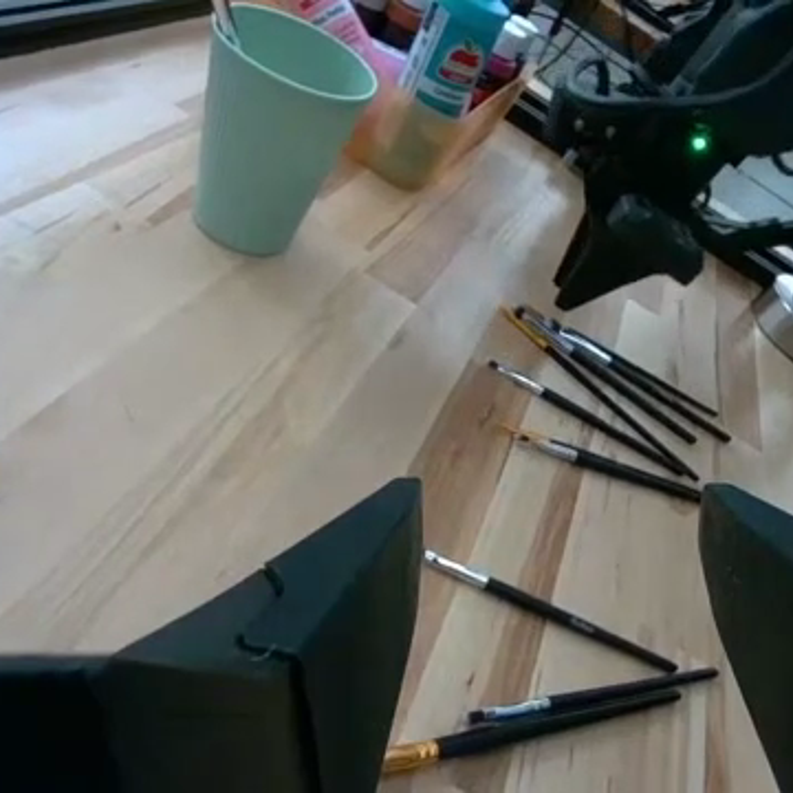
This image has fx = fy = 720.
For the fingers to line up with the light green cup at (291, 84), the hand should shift 11 cm left.
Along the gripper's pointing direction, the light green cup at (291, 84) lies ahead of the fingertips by 25 cm.
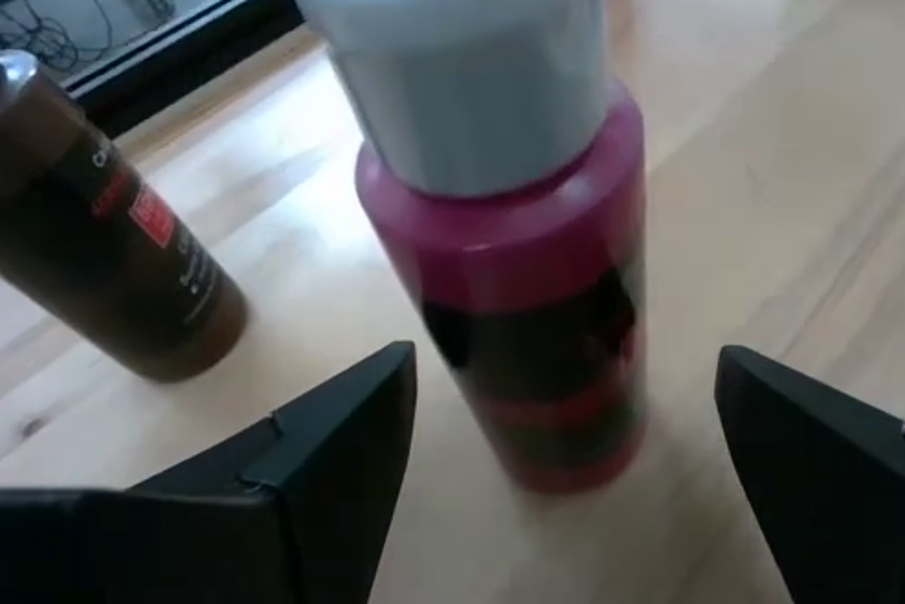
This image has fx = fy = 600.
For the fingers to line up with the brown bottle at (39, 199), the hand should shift 10 cm left.
